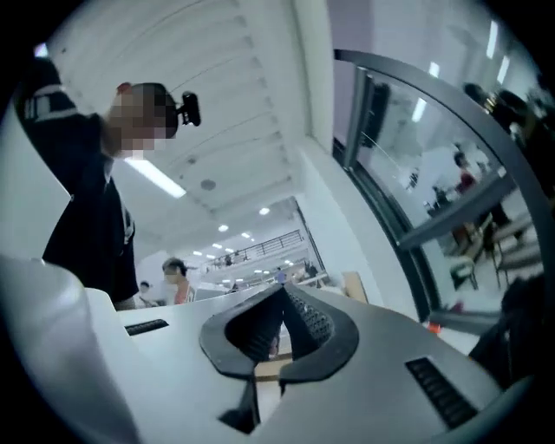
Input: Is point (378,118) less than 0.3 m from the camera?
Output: no
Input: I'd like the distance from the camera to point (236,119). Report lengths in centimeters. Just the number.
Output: 132.4
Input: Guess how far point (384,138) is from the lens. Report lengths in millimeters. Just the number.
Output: 623
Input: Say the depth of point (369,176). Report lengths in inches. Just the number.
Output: 40.5
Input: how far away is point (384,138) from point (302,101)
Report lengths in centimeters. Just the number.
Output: 98.2
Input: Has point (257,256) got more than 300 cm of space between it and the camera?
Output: yes
